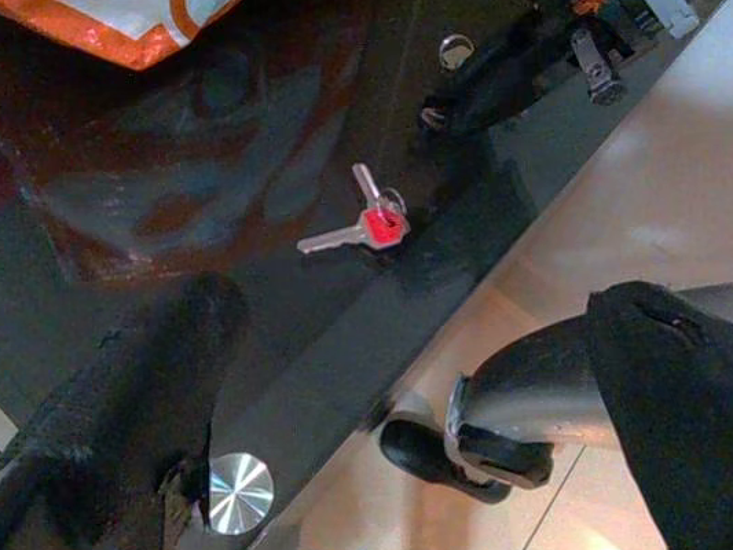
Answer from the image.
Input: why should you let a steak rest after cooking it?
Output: resting helps the meat hold onto its juices when you cut it.
Input: Which of these two is further from the camera: the spot at pixel (473, 230), the spot at pixel (374, 494)?
Output: The spot at pixel (374, 494).
Input: Is the spot at pixel (103, 521) at a shallower depth than the red keys at (365, 224)? (yes/no)
Output: Yes.
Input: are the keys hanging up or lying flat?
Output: lying flat
Input: what is distance of the spot at pixel (550, 547) to the camera
Output: Around 75.1cm.
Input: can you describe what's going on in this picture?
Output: a couple of keys on a ring are lying on a dark, shiny tabletop, with an orange and white item at the top left. round shiny metal discs are set on the surface, and dark objects poke in from the edges. a pale tiled floor shows beyond the table's edge.
